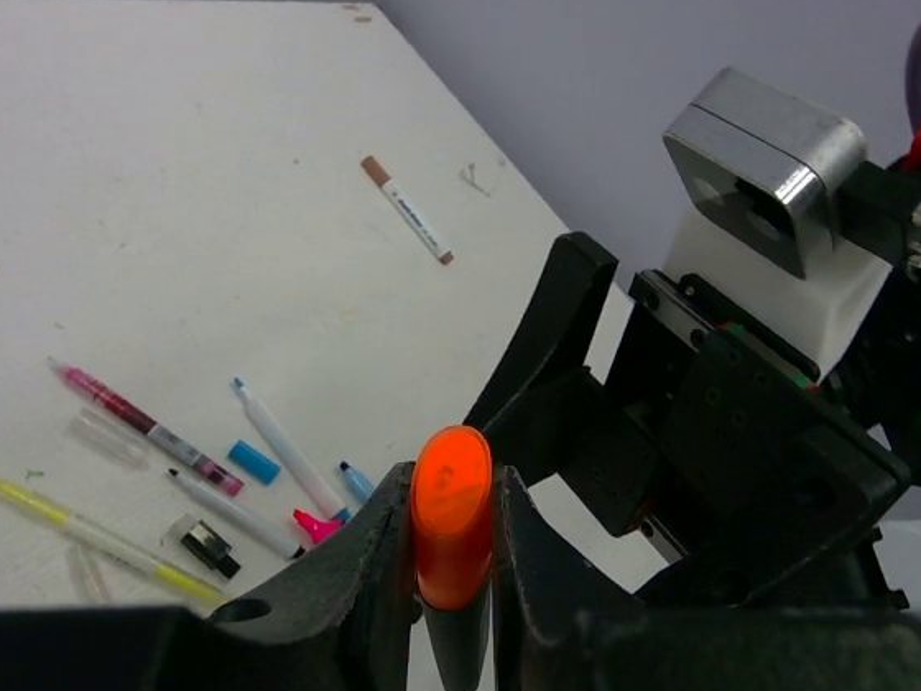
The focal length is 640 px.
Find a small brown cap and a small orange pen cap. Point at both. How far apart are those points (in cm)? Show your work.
Small brown cap: at (370, 166), depth ≈ 58.8 cm
Small orange pen cap: at (451, 515), depth ≈ 11.8 cm
Gap across the image ≈ 23.7 cm
Depth gap = 58.8 - 11.8 = 47.0 cm
Distance = √(gap across the image² + depth gap²) = √(23.7² + 47.0²) = 52.6 cm
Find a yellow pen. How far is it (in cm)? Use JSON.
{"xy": [71, 524], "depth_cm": 30.6}
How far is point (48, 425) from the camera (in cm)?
32.9
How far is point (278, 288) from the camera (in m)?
0.461
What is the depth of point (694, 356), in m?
0.181
